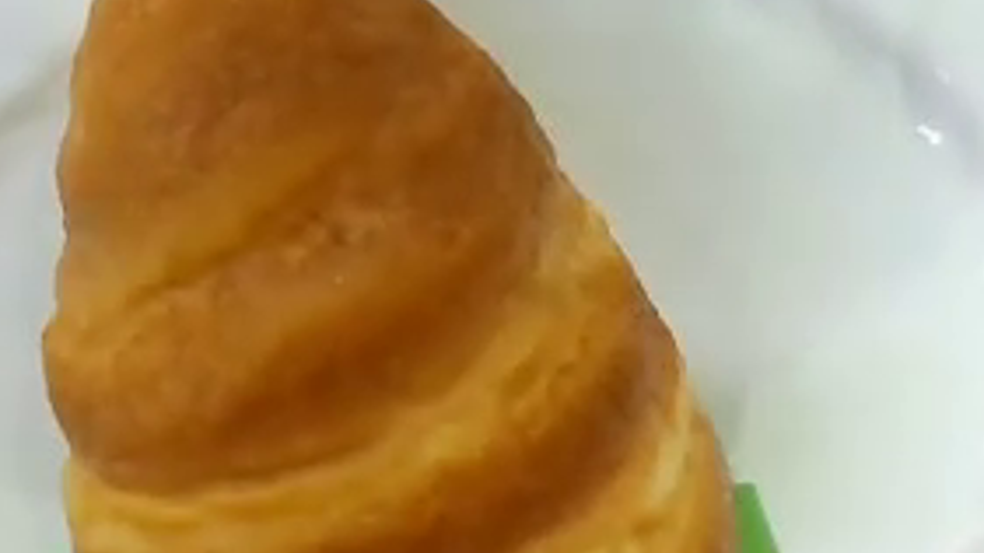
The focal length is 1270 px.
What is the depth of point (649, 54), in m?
0.12
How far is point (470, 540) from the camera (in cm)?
10.0
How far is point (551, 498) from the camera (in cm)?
10.2
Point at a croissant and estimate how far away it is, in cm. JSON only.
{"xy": [397, 484], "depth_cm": 9.9}
